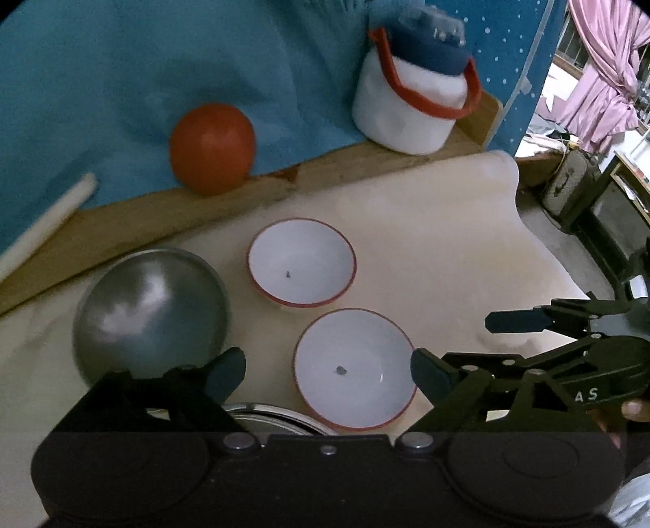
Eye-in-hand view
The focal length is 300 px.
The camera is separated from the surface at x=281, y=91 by 247 mm.
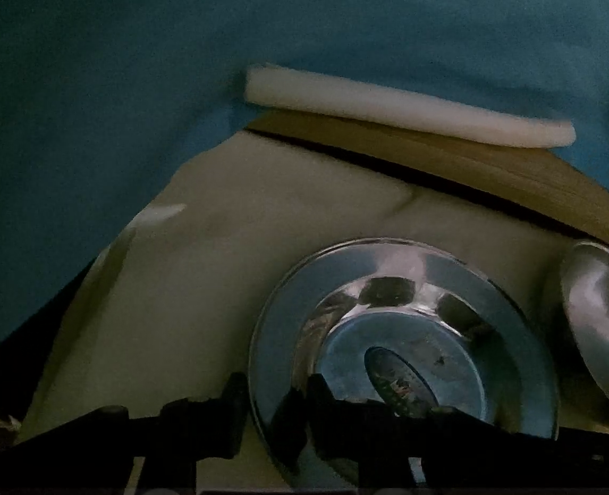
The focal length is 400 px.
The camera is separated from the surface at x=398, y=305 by 186 mm.
